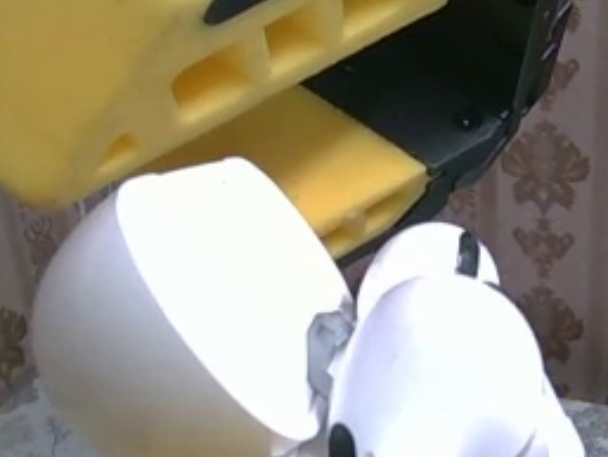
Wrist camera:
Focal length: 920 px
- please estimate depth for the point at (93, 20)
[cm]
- 10.5 cm
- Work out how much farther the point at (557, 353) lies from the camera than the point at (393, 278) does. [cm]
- 64.7 cm
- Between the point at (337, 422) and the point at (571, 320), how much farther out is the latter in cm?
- 65.1 cm
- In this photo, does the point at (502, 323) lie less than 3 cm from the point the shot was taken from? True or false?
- False
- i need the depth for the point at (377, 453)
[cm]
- 6.2 cm
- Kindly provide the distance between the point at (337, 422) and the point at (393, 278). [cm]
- 2.5 cm
